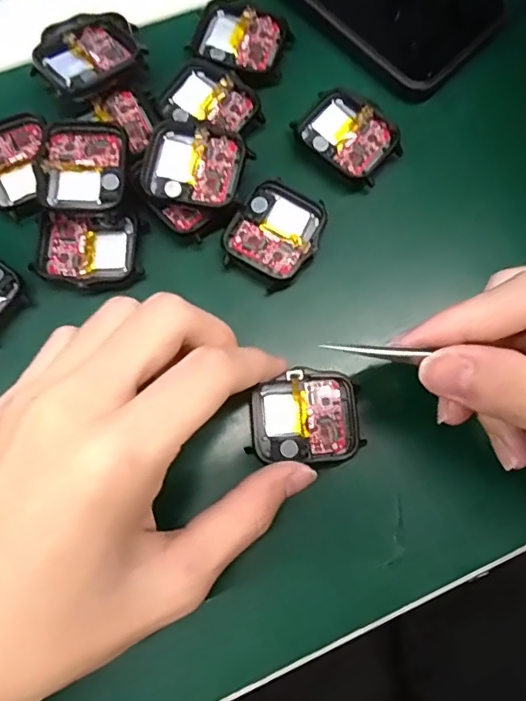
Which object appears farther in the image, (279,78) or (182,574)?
(279,78)

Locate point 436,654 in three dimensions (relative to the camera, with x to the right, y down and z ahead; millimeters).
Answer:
(121, 213, 356)

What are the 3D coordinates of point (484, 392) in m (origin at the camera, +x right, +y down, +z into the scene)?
(0.071, 0.013, 0.163)

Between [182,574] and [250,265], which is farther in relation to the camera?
[250,265]

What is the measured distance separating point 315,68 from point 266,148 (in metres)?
0.052

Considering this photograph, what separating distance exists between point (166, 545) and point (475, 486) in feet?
0.441

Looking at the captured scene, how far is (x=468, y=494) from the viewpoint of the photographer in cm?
22.1

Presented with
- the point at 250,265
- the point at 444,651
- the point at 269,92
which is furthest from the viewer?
the point at 444,651

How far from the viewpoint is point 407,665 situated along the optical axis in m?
0.358

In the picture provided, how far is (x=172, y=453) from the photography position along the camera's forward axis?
15.8 centimetres

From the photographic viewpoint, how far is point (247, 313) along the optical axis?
0.796 ft

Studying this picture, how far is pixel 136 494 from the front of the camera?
149 millimetres

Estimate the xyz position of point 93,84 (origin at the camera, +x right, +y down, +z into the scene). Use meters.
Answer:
(-0.076, -0.120, 0.229)

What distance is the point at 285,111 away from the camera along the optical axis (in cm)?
25.0

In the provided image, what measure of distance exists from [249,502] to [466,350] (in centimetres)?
9.3

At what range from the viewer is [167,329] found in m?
0.174

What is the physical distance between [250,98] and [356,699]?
38.4 centimetres

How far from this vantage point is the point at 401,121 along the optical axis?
0.261m

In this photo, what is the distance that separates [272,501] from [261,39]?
0.719 ft

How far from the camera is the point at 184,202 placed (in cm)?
22.2

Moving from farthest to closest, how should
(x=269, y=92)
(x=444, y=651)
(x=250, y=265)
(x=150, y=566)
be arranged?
1. (x=444, y=651)
2. (x=269, y=92)
3. (x=250, y=265)
4. (x=150, y=566)

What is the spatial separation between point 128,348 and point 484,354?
11.6cm
